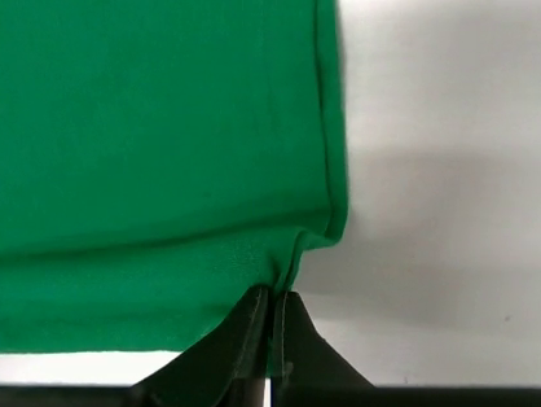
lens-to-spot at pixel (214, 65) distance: 134 millimetres
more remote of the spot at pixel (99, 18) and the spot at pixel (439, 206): the spot at pixel (439, 206)
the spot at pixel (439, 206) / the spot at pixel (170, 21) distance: 95 millimetres
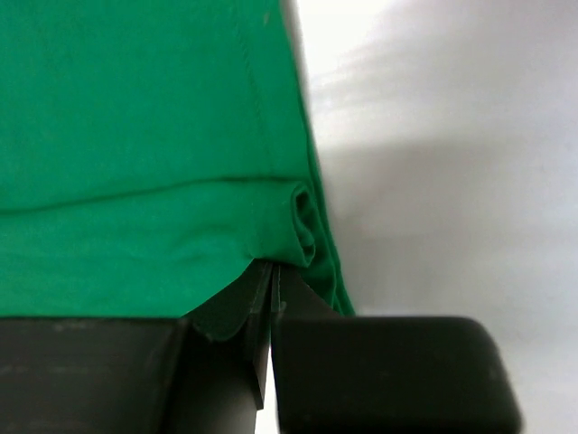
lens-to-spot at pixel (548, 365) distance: 148 millimetres
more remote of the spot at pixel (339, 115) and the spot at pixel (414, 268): the spot at pixel (414, 268)
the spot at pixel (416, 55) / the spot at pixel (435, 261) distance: 74 millimetres
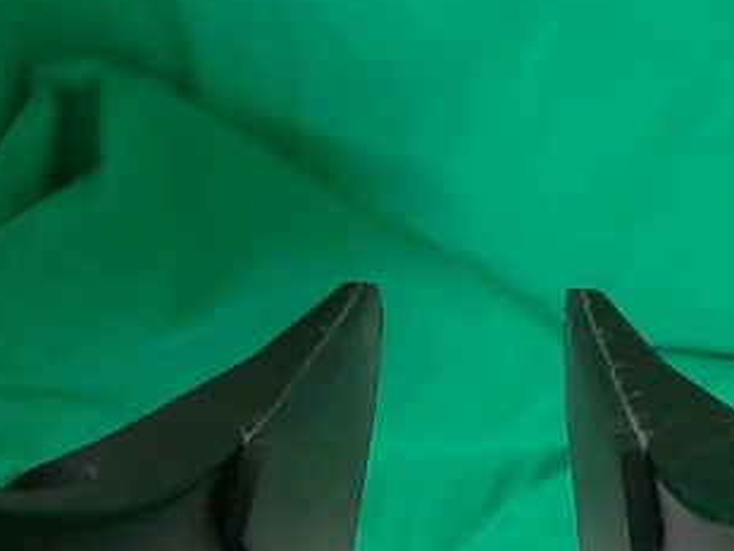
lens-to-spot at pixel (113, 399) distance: 201 millimetres
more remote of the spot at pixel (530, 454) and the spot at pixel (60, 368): the spot at pixel (530, 454)
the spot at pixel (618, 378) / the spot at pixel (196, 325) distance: 110 millimetres
